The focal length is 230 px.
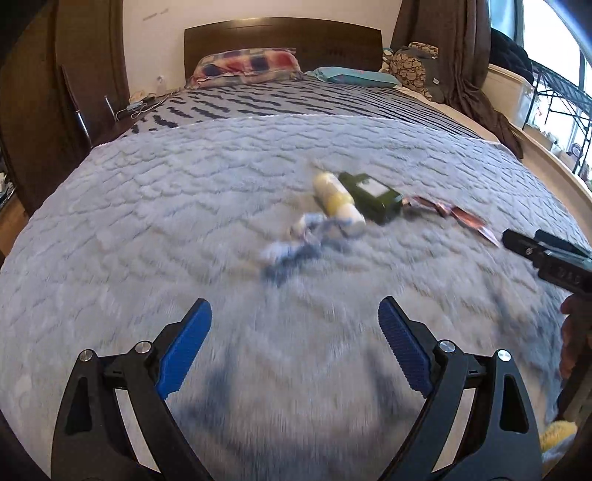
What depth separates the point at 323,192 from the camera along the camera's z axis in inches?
9.51

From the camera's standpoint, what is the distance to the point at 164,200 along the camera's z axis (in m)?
0.246

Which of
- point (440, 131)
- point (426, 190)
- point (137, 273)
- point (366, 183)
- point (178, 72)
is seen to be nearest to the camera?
point (137, 273)

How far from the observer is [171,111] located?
68.3 cm

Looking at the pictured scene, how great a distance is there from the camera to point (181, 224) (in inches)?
8.55

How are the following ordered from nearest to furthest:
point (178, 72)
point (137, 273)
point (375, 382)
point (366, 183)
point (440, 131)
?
point (375, 382) → point (137, 273) → point (366, 183) → point (440, 131) → point (178, 72)

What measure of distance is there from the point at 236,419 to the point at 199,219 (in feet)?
0.623

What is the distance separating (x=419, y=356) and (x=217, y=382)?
0.389ft

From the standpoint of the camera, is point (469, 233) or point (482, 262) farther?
point (469, 233)

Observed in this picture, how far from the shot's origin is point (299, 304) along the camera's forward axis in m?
0.165

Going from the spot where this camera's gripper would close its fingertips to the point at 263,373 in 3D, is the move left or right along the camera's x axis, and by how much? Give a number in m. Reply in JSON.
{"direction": "left", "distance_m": 0.021}

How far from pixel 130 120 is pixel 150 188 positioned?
3.824ft

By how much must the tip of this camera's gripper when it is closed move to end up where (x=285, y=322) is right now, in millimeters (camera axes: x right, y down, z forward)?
(-8, 25, 23)

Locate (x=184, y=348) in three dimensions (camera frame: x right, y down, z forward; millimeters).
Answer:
(-46, 45, 77)

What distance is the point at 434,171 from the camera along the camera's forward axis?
0.326 metres

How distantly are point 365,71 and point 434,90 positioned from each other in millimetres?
474

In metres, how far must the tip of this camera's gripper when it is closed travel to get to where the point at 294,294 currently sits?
0.042

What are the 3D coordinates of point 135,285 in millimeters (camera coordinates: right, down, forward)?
(-142, 41, 162)

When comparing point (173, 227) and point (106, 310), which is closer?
point (106, 310)

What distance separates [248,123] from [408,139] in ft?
1.161

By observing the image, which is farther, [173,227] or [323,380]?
[173,227]

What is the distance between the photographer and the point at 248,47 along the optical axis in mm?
1130

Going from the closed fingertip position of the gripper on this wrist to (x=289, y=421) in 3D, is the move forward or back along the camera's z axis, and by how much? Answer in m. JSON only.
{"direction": "back", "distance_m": 0.027}

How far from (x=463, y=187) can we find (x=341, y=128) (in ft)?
0.889

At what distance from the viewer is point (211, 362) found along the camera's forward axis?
12.6 cm

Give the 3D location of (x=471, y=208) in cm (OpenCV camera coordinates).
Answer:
(25.3, -4.3, 25.7)

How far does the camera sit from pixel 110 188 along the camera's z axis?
0.273m
